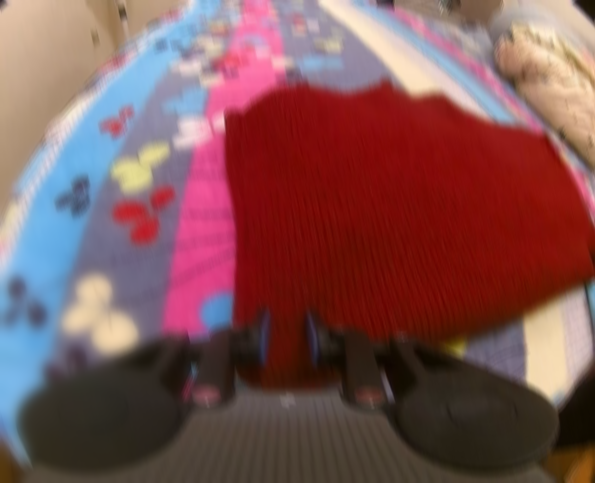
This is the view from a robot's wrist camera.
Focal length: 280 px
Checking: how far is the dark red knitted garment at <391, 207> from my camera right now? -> Approx. 20.4 centimeters.
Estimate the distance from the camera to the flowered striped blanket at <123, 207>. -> Approx. 22.0 centimeters.
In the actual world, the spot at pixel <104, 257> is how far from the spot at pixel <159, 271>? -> Approx. 5.7 centimeters.
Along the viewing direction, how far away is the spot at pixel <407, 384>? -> Approx. 6.9 centimeters.
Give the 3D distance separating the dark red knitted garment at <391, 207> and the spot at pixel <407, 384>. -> Approx. 15.9 centimeters.
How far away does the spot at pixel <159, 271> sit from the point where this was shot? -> Approx. 19.3 centimeters.
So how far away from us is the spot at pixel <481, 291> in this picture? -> Approx. 17.1 centimeters.
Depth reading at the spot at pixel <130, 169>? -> Approx. 24.5 centimeters.
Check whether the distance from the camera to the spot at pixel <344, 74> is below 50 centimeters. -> Yes.
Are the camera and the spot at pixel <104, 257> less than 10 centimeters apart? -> No.
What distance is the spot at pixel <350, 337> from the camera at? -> Approx. 9.5 centimeters.
